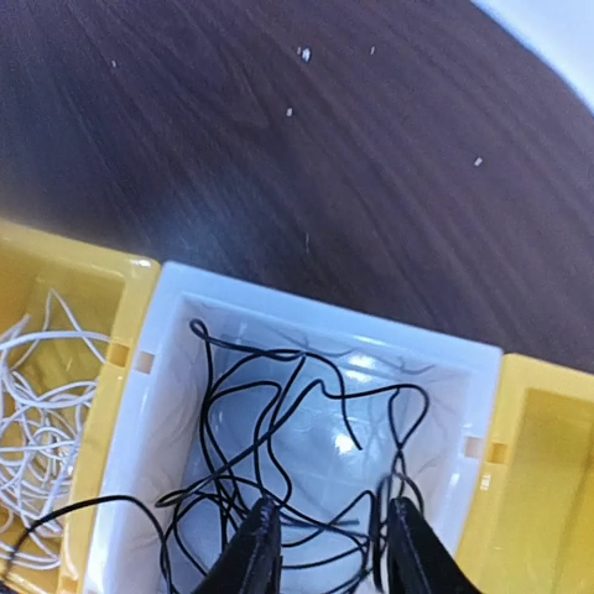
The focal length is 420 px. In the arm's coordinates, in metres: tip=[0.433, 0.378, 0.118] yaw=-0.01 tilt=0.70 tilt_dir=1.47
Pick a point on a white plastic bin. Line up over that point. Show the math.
White plastic bin: pixel (154, 458)
Going straight down, the gripper lands at: (317, 467)
Error right in the picture ~ -0.061 m
Error up in the picture ~ 0.008 m
Picture right, in the arm's axes = (cos(yaw), sin(yaw)) = (cos(-0.01), sin(-0.01)) = (1.000, -0.010)
Picture up, in the arm's axes = (-sin(yaw), cos(yaw)) = (0.010, 1.000)
Move = error right * picture right + error up * picture up = -0.061 * (1.000, -0.010) + 0.008 * (0.010, 1.000) = (-0.061, 0.009) m
Goal = tip + move = (0.433, 0.378) + (-0.061, 0.009) = (0.372, 0.387) m
Distance to move = sqrt((-0.061)**2 + 0.009**2) = 0.062 m
Lined up before the move (within 0.02 m)? 0.062 >= 0.02, so no
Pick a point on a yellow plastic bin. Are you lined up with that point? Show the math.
Yellow plastic bin: pixel (585, 494)
Going straight down, the gripper lands at: (317, 467)
Error right in the picture ~ 0.157 m
Error up in the picture ~ -0.033 m
Picture right, in the arm's axes = (cos(yaw), sin(yaw)) = (cos(-0.01), sin(-0.01)) = (1.000, -0.010)
Picture up, in the arm's axes = (-sin(yaw), cos(yaw)) = (0.010, 1.000)
Move = error right * picture right + error up * picture up = 0.157 * (1.000, -0.010) + (-0.033) * (0.010, 1.000) = (0.157, -0.035) m
Goal = tip + move = (0.433, 0.378) + (0.157, -0.035) = (0.590, 0.343) m
Distance to move = sqrt(0.157**2 + (-0.035)**2) = 0.161 m
Lined up (within 0.02 m)? 0.161 >= 0.02, so no
